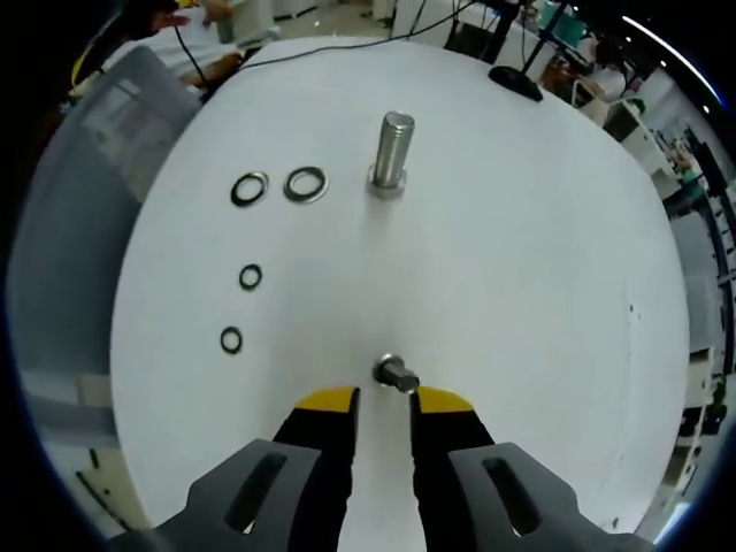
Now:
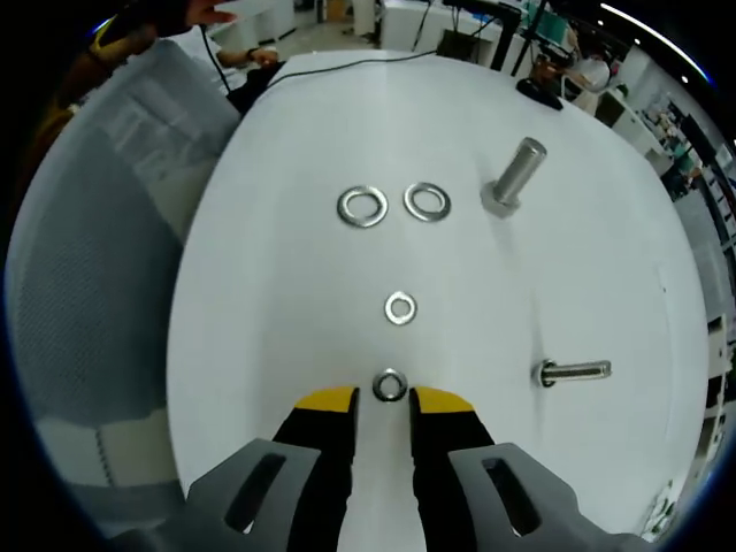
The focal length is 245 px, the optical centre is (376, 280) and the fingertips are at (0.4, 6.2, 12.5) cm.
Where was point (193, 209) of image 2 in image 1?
[146, 192]
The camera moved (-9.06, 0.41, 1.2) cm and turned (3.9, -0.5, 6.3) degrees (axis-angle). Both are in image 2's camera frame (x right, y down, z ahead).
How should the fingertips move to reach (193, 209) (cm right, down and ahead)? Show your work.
Same point in image 1: (146, 192)
Lens distortion: too large to triangulate
Estimated depth ≈ 17.9 cm
Right of the camera ≈ -17.5 cm
Down from the camera ≈ -6.8 cm
Offset = (right, down, depth) − fingertips = (-17.5, -6.8, 17.9) − (0.4, 6.2, 12.5) = (-17.9, -13.0, 5.4) cm
Would the fingertips close on that exact spot? no
